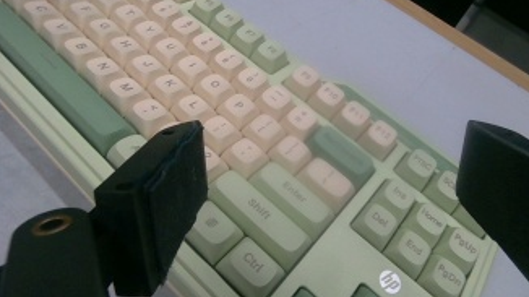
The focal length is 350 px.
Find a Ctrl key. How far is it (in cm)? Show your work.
Location: (249, 268)
Endpoints: (231, 252), (270, 291)
Size in pixels = sqrt((270 - 231)**2 + (291 - 252)**2) = 55 px
Real size ~ 2.1 cm
Depth = focal length * real size / size in pixels = 350 * 2.1 / 55 = 13.4 cm
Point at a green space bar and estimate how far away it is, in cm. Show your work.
Location: (96, 119)
Endpoints: (37, 86), (63, 60)
Size in pixels = sqrt((63 - 37)**2 + (86 - 60)**2) = 37 px
Real size ~ 1.8 cm
Depth = focal length * real size / size in pixels = 350 * 1.8 / 37 = 17.0 cm
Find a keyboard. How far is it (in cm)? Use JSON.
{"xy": [336, 241], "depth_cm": 16.1}
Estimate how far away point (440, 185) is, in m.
0.186
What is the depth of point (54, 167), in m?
0.168
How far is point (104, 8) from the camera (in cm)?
21.3
